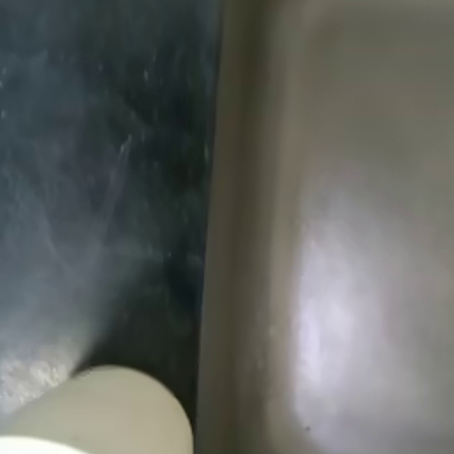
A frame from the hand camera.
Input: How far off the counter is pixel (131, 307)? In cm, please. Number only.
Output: 0.0
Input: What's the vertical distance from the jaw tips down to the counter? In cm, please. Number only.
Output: 11.2
